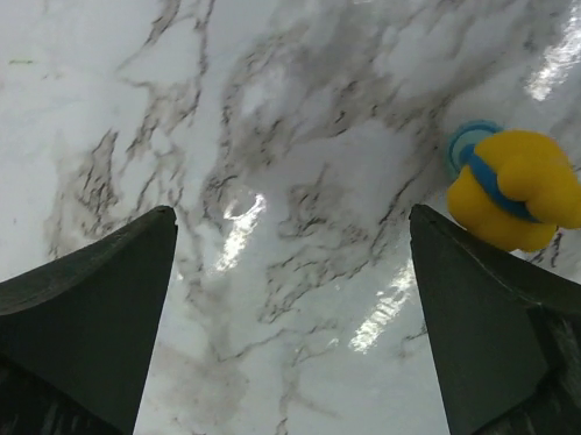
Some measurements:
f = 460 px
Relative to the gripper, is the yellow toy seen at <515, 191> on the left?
no
